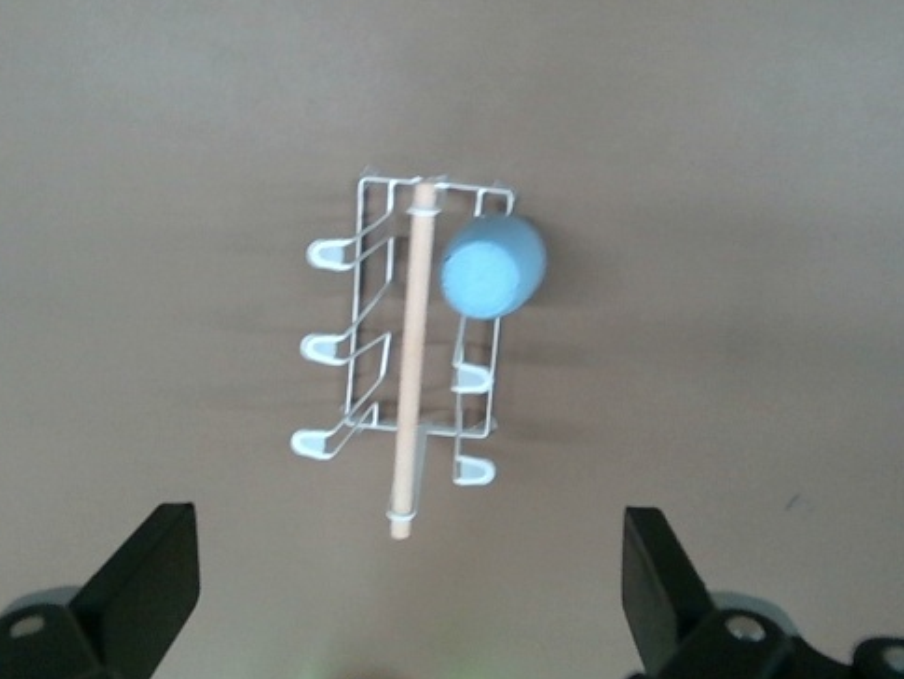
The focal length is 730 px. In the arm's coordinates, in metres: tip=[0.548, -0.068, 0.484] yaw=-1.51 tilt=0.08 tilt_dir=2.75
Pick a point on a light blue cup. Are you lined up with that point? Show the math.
Light blue cup: pixel (493, 267)
Where the gripper would land: (457, 289)
Offset right in the picture ~ 0.024 m
Offset up in the picture ~ 0.016 m
Picture right, in the arm's axes = (cos(yaw), sin(yaw)) = (cos(-1.51), sin(-1.51)) = (0.061, -0.998)
Picture up, in the arm's axes = (-sin(yaw), cos(yaw)) = (0.998, 0.061)
Move = offset right * picture right + offset up * picture up = 0.024 * (0.061, -0.998) + 0.016 * (0.998, 0.061) = (0.017, -0.023) m
New position = tip + move = (0.548, -0.068) + (0.017, -0.023) = (0.565, -0.091) m
Distance to move = sqrt(0.017**2 + (-0.023)**2) = 0.029 m
Lined up (within 0.02 m)? 0.029 >= 0.02, so no
